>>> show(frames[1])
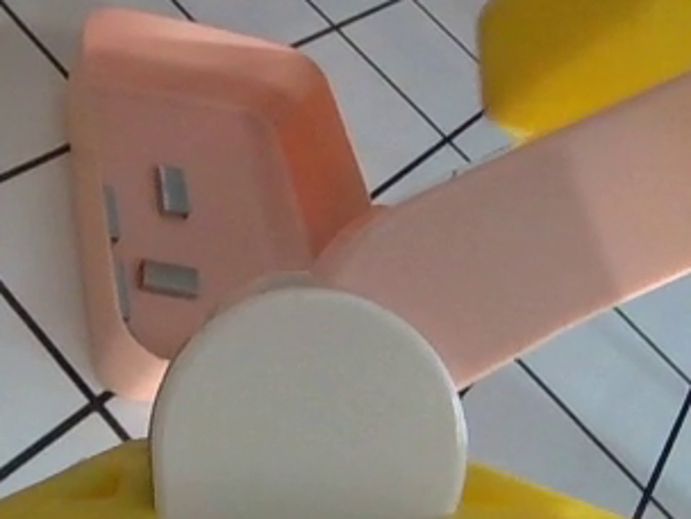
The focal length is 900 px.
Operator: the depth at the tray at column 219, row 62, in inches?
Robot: 17.2
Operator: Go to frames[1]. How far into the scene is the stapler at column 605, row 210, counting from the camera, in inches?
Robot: 3.1
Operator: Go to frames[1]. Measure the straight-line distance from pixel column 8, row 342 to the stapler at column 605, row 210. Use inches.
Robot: 11.5
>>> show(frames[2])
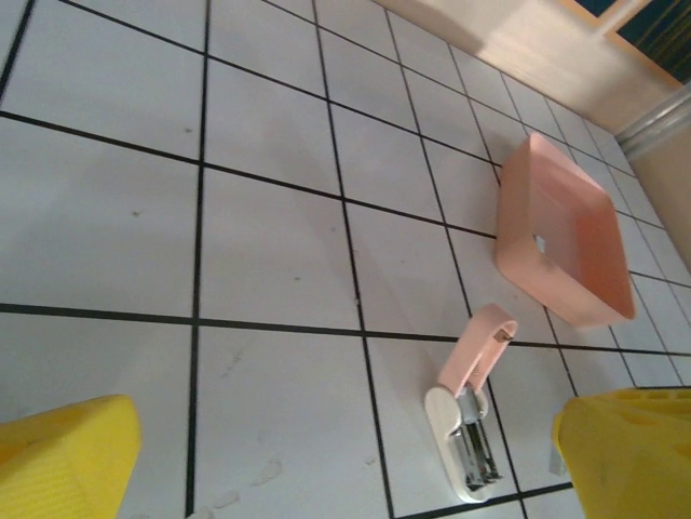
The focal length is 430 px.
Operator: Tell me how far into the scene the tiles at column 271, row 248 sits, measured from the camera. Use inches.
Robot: 10.0
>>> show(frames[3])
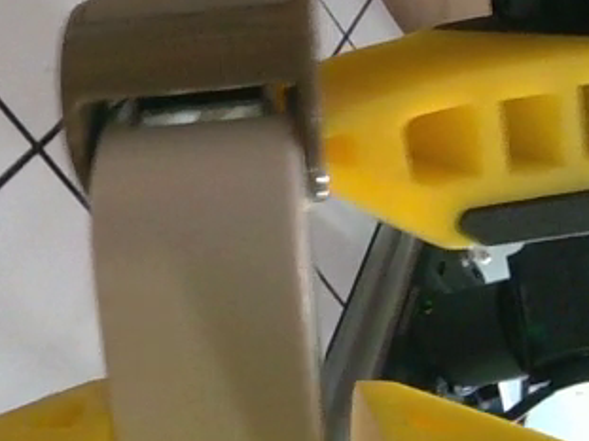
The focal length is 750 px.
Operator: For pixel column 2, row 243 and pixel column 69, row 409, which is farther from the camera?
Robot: pixel column 2, row 243
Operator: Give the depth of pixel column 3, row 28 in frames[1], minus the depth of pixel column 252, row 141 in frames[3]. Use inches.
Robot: 13.3
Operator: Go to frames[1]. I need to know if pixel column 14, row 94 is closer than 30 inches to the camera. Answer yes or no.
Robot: Yes.
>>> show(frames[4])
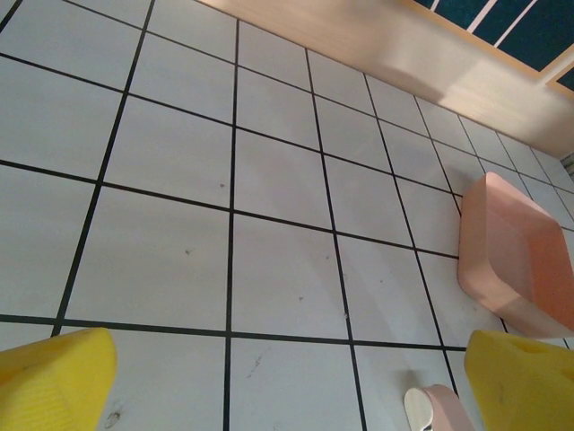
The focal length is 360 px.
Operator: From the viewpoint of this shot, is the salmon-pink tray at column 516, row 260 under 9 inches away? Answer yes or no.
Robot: No.
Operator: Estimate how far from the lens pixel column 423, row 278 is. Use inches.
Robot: 13.8
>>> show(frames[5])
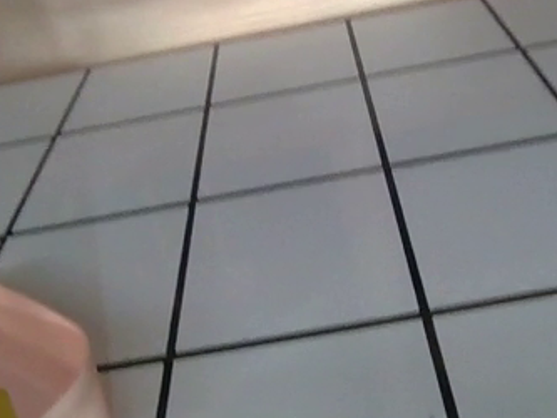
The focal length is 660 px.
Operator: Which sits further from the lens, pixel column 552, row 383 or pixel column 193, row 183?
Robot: pixel column 193, row 183
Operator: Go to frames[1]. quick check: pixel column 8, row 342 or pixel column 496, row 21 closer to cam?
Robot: pixel column 496, row 21
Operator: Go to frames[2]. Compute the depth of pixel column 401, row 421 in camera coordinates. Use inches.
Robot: 9.6
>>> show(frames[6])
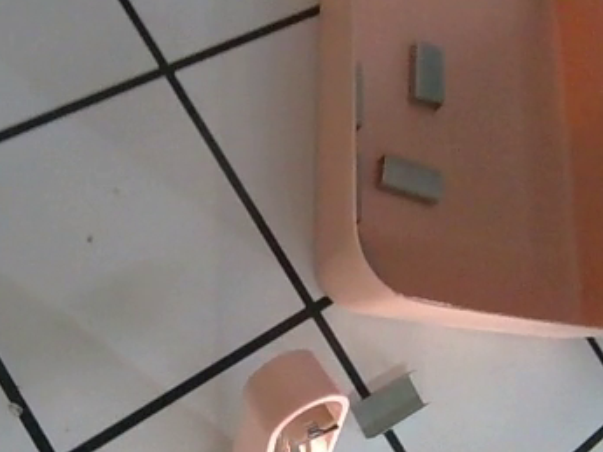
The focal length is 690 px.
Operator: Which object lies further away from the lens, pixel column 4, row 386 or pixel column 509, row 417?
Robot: pixel column 509, row 417
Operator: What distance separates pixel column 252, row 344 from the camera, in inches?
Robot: 9.0
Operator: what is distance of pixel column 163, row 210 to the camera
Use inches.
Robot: 9.2
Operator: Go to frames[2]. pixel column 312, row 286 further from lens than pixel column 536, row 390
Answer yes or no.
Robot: No.
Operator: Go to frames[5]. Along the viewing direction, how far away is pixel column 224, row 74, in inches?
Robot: 17.8
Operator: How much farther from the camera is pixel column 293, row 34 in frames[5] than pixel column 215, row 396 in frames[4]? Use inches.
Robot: 10.7
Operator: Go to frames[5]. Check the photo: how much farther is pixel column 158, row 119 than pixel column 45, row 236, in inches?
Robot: 3.1
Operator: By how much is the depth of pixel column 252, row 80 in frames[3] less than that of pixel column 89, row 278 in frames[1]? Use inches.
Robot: 10.9
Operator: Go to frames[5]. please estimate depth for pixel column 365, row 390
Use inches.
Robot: 9.0
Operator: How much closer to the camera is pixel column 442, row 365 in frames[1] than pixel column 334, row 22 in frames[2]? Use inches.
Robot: 13.4
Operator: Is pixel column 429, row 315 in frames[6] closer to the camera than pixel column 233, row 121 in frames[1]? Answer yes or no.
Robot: Yes.
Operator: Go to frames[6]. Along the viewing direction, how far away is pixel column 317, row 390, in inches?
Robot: 6.2
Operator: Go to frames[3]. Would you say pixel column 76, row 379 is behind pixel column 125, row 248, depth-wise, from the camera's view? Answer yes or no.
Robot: Yes.
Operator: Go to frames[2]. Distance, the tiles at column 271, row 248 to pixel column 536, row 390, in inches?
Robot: 8.8
